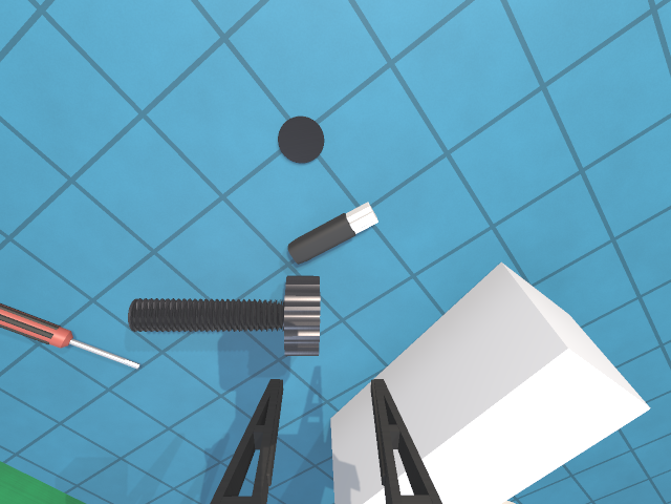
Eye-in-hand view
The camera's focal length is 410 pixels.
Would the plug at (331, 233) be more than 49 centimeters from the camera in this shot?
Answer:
no
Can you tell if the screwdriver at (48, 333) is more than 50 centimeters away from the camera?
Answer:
no
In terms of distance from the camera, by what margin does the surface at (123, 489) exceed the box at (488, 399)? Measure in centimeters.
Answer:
roughly 14.7 centimeters
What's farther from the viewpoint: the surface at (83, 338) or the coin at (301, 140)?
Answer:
the surface at (83, 338)
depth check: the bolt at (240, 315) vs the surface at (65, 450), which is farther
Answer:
the surface at (65, 450)
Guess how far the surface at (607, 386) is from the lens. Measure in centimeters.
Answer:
roughly 21.1 centimeters
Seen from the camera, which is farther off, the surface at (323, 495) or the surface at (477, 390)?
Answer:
the surface at (323, 495)
